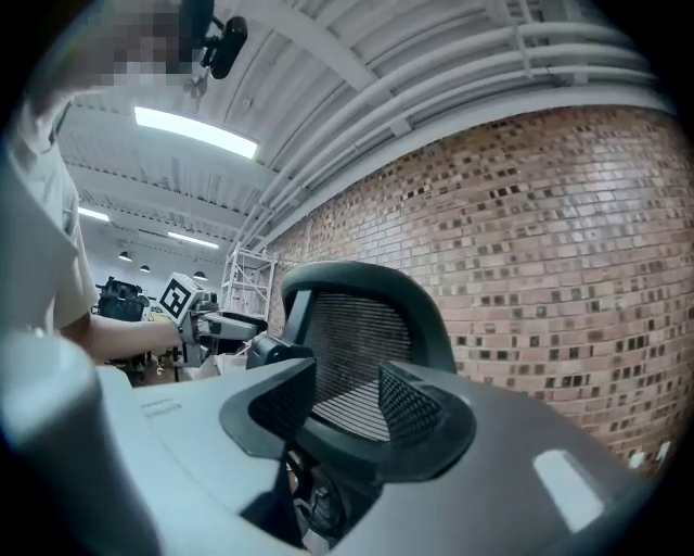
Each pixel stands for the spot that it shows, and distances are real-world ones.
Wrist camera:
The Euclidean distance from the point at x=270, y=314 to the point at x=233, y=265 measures 86 cm.
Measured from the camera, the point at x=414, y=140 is 105 cm away.
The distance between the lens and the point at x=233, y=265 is 193 cm.
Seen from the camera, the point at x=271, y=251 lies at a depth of 276 cm.
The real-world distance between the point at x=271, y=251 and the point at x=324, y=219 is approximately 155 cm.
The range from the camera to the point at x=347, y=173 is 157 cm.
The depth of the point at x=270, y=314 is 223 cm.
